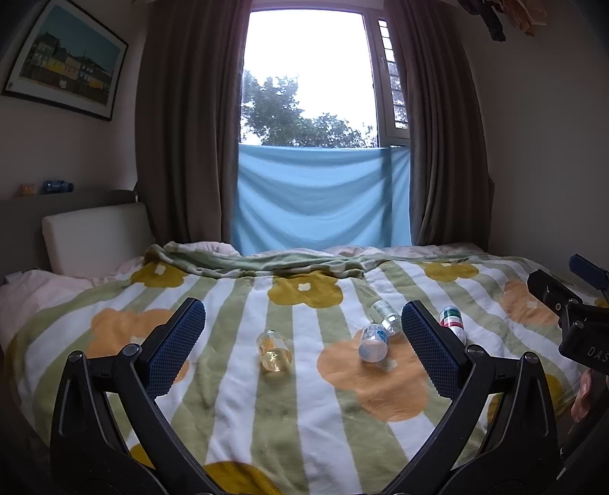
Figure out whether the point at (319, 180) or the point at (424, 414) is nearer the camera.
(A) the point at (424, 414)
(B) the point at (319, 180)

(A)

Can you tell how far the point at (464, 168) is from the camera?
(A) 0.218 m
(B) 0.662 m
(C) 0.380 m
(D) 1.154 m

(D)

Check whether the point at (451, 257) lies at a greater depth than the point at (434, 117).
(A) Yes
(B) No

(B)

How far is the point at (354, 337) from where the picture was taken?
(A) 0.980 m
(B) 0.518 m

(B)

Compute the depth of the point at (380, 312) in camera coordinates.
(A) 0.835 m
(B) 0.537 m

(B)

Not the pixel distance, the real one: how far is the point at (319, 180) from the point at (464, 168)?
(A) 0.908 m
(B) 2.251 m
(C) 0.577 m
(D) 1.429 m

(A)

